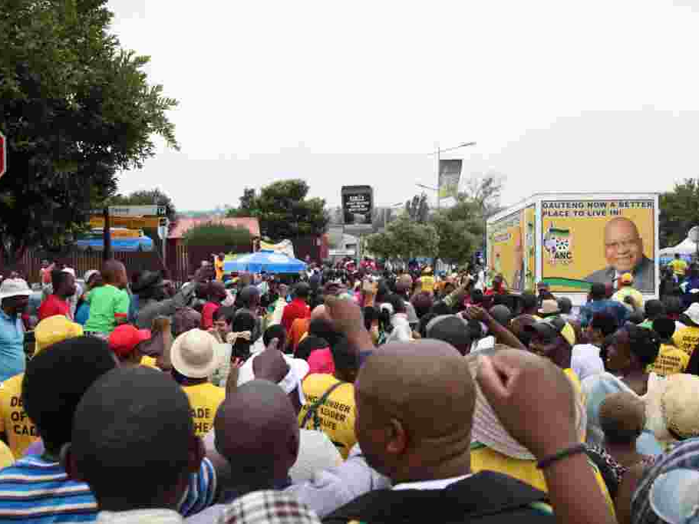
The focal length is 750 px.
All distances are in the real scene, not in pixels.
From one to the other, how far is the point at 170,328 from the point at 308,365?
1767mm

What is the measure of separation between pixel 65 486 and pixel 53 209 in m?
7.70

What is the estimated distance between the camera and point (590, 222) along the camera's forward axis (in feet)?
53.5

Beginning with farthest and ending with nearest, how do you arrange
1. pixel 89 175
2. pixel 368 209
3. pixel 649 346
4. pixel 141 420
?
1. pixel 368 209
2. pixel 89 175
3. pixel 649 346
4. pixel 141 420

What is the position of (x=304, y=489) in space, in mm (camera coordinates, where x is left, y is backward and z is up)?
(154, -2537, -776)

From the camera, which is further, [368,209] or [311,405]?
[368,209]

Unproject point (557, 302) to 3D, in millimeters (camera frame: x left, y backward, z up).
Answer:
(-3097, -11170, -606)

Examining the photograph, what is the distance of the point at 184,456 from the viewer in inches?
72.9

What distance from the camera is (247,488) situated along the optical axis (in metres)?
2.29

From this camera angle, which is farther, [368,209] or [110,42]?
[368,209]

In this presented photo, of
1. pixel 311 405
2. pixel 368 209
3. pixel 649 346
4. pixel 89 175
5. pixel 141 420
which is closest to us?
pixel 141 420

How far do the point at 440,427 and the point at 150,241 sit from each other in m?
23.5

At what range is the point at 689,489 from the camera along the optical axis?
7.34ft

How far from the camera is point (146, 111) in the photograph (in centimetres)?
985

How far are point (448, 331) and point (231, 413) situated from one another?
9.99ft

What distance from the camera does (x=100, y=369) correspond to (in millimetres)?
2523

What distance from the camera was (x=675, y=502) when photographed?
7.39 ft

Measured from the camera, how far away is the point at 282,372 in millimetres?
4068

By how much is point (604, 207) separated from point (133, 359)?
13439mm

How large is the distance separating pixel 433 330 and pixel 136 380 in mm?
3657

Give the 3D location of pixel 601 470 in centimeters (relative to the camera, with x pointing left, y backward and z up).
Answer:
(-115, -343, -95)

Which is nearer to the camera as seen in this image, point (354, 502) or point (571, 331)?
point (354, 502)

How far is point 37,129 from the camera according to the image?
8.33 meters
